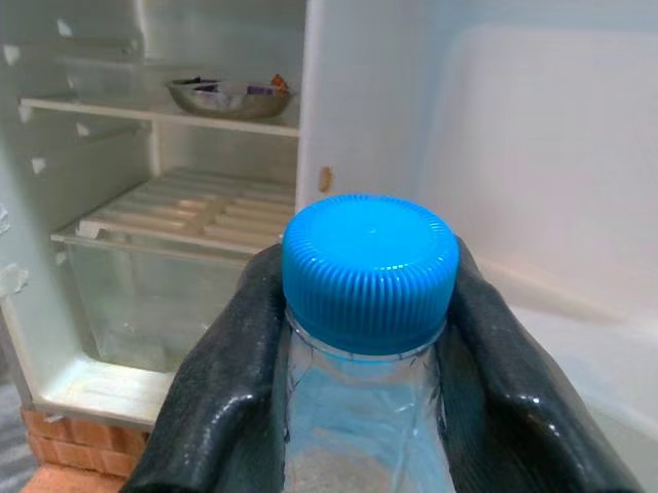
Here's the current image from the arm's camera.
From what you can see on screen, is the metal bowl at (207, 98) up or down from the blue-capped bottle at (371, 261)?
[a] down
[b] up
b
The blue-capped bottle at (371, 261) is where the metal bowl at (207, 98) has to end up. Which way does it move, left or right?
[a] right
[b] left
a
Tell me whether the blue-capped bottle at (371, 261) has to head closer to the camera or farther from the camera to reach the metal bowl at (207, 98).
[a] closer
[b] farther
b
